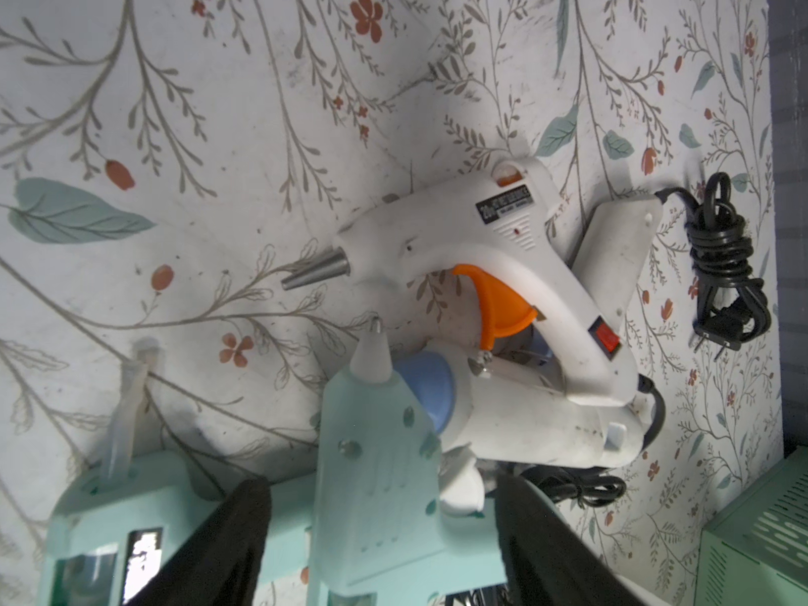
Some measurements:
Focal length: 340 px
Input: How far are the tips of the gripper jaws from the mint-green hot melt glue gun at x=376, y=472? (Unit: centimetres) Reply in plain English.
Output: The fingertips are 0.6 centimeters from the mint-green hot melt glue gun at x=376, y=472.
